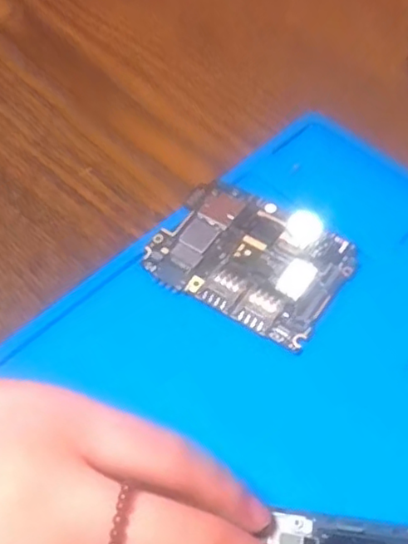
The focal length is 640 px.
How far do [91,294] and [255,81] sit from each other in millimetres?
128

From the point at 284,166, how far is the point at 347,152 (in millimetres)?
27

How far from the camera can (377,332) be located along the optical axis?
205 mm

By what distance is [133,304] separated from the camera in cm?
22.3

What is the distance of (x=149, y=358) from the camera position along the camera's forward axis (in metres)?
0.21

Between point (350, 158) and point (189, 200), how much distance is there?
0.07m

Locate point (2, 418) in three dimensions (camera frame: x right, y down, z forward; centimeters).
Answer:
(-4.6, 3.4, 14.9)

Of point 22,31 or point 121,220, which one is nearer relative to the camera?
point 121,220

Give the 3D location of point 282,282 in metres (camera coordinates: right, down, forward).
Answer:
(0.027, 0.004, 0.218)

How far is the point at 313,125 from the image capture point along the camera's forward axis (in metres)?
0.26

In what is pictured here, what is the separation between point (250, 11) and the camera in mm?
314

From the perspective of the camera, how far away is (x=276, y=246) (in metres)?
0.23

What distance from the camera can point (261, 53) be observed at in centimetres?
29.8

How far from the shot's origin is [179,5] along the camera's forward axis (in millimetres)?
327

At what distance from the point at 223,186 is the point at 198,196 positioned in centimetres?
1.0

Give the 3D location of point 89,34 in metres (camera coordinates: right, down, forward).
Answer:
(-0.055, -0.115, 0.313)

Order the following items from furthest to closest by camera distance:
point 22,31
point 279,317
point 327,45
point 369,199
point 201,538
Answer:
point 22,31 → point 327,45 → point 369,199 → point 279,317 → point 201,538

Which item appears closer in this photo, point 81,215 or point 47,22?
point 81,215

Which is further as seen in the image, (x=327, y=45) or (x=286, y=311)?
(x=327, y=45)

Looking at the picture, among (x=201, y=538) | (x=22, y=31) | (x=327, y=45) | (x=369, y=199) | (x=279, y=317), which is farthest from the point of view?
(x=22, y=31)

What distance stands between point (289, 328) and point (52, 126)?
5.67 inches

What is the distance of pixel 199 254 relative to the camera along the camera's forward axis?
228mm

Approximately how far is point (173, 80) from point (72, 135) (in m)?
0.06
